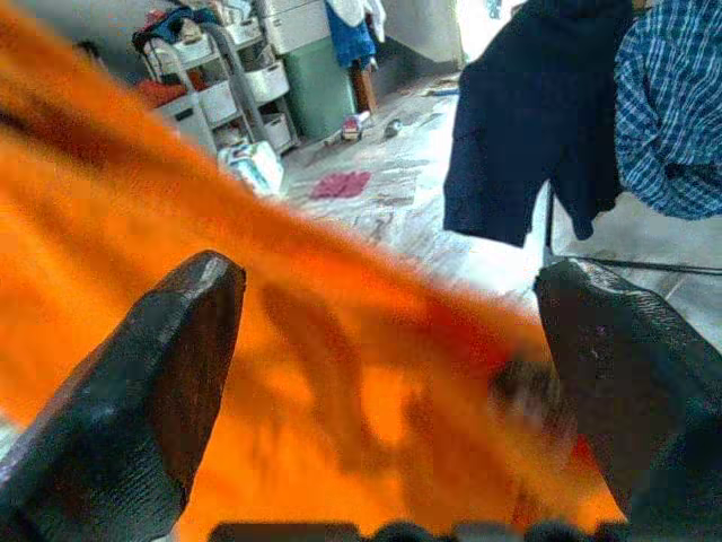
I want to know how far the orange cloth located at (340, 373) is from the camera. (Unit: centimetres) 13.7 cm
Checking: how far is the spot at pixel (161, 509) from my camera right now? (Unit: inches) 2.6 in
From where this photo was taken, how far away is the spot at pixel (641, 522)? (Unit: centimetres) 6.7 cm
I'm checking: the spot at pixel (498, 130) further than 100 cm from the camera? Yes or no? no
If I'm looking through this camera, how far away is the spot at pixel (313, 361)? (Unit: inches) 5.4 in
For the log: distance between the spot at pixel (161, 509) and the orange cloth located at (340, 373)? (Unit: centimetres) 7.5 cm
